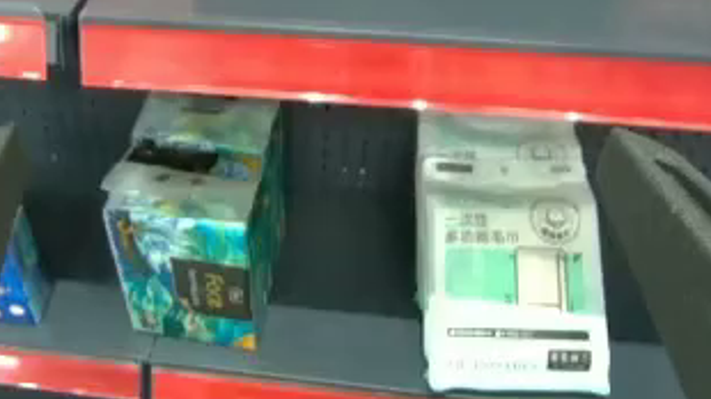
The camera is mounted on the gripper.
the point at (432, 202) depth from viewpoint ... 78.4 cm.
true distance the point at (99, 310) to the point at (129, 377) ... 8.3 cm.
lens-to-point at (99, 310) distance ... 79.3 cm.
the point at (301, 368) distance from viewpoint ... 76.3 cm.
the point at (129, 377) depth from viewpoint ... 75.8 cm.
